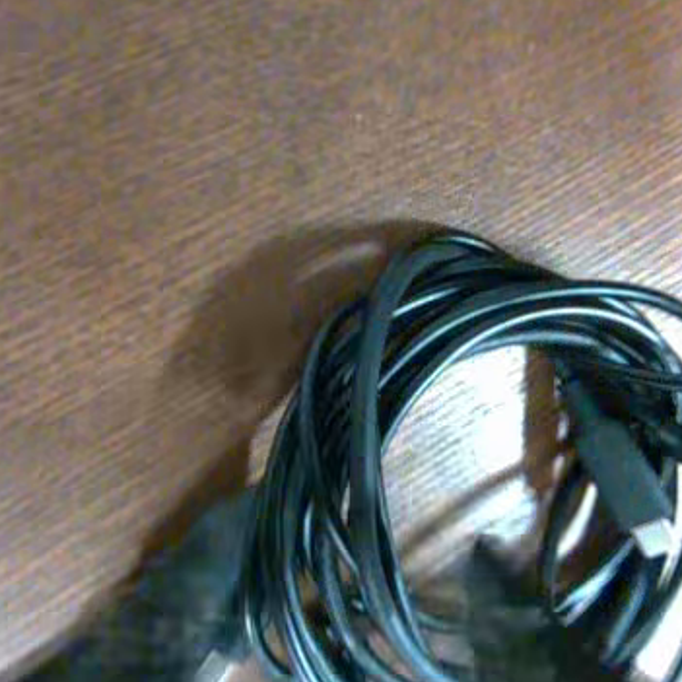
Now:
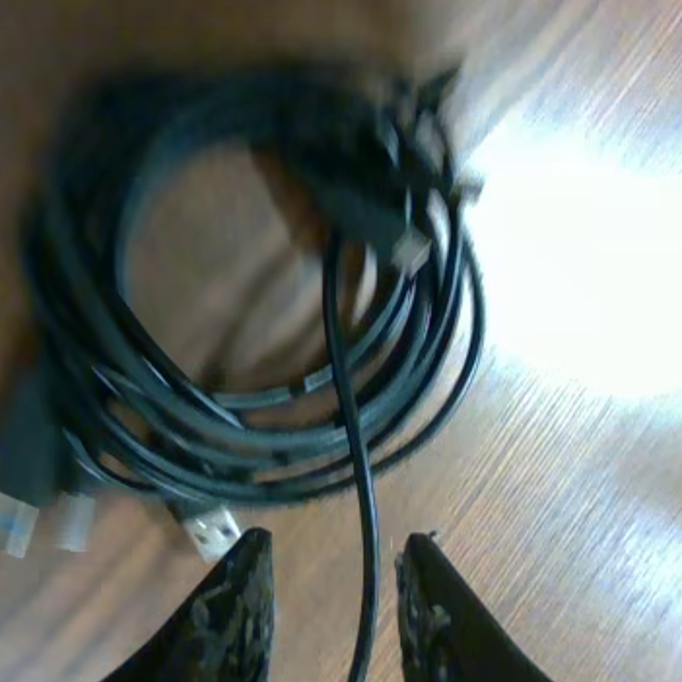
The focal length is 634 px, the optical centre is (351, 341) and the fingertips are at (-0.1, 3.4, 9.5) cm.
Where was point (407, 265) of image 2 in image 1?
[643, 542]
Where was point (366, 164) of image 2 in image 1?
[640, 410]
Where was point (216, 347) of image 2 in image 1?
[405, 544]
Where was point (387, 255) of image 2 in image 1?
[632, 516]
